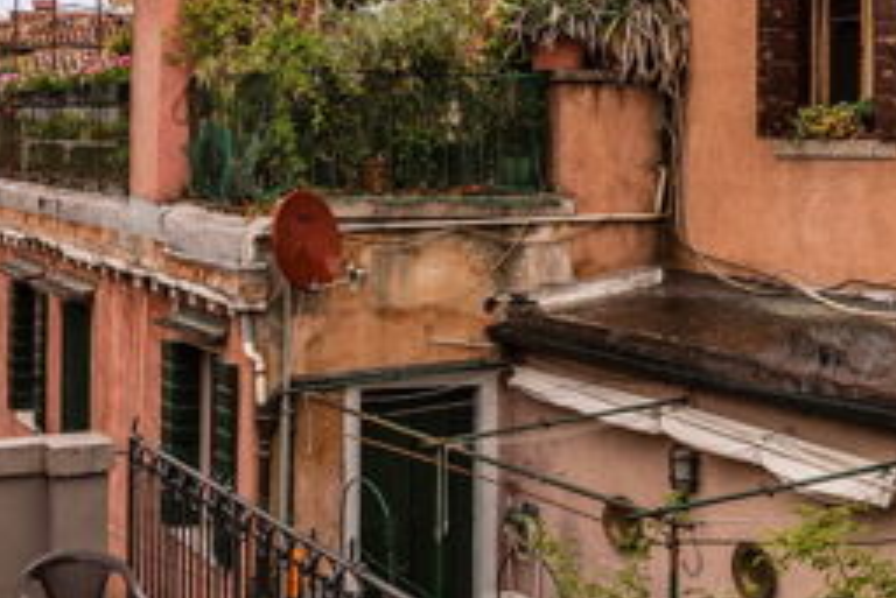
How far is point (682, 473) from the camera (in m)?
10.273
